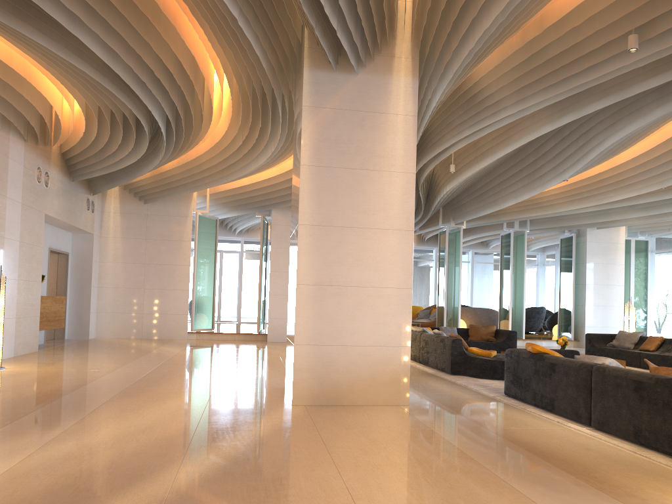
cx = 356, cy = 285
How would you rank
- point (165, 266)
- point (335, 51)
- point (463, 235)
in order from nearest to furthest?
1. point (335, 51)
2. point (165, 266)
3. point (463, 235)

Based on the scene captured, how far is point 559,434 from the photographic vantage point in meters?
4.99

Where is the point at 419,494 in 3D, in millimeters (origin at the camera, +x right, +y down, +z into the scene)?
(355, 1180, 3287)

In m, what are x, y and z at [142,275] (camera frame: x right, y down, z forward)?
(-5.57, -0.25, 15.20)

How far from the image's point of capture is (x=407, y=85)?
6309 mm

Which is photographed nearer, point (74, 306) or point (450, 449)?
point (450, 449)

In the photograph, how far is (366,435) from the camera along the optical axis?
15.5 ft

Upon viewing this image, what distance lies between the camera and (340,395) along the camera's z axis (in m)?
6.09

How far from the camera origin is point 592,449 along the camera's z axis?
177 inches

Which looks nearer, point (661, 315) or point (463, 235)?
point (661, 315)

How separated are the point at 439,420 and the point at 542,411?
127 centimetres

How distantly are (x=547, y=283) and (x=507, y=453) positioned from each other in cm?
2160

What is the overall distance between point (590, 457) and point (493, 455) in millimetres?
720

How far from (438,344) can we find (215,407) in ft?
15.5

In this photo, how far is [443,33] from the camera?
5.74 metres

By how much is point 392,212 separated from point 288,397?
2345 millimetres

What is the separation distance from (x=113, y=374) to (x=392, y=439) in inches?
194

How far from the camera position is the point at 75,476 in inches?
134

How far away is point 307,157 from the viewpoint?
20.0ft

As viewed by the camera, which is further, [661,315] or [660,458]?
[661,315]

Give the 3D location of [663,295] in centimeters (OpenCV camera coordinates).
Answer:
(934, 31, 1772)

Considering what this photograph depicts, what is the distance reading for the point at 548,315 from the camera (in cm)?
2364

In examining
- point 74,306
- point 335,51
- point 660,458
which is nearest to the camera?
point 660,458
